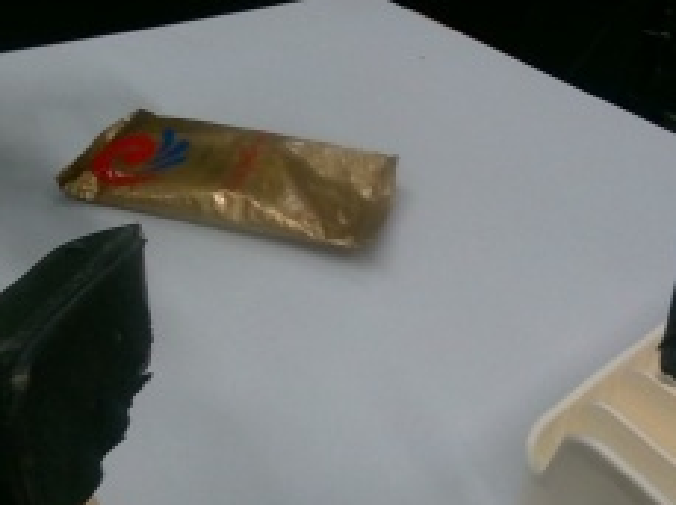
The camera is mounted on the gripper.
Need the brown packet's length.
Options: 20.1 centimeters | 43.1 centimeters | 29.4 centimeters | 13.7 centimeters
20.1 centimeters
